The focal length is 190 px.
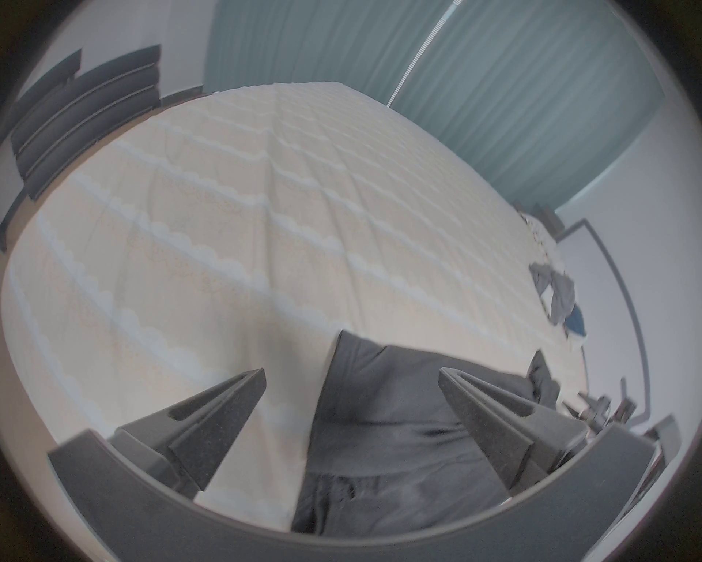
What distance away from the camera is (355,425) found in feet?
0.393

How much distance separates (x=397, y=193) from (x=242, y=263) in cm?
27.8

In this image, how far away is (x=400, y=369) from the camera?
15.5 cm

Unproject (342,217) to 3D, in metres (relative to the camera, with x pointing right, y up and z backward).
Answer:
(-0.009, 0.077, -0.223)

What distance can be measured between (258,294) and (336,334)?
7.2cm

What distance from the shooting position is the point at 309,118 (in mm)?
338

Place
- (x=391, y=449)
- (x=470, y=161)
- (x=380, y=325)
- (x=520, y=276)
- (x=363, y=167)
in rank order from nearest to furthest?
(x=391, y=449) → (x=380, y=325) → (x=363, y=167) → (x=520, y=276) → (x=470, y=161)

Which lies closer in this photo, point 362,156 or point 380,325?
point 380,325

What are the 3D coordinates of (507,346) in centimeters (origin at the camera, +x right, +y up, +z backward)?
(27.6, -11.4, -26.3)

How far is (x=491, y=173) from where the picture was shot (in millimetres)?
1156

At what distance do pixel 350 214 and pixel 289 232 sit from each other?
0.288 feet

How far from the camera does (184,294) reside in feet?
0.380

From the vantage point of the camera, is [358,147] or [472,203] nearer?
[358,147]

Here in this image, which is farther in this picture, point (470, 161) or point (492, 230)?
point (470, 161)

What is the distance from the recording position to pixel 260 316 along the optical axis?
13.6cm

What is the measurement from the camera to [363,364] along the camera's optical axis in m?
0.147

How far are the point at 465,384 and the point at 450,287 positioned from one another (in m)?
0.209

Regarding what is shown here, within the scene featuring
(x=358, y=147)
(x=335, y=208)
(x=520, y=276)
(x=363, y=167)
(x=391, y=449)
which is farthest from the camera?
(x=520, y=276)

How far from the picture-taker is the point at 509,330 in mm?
287

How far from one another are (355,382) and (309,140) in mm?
367

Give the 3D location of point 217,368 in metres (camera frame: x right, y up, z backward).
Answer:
(-0.090, -0.060, -0.106)

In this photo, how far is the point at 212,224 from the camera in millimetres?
150

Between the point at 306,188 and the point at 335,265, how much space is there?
112 millimetres
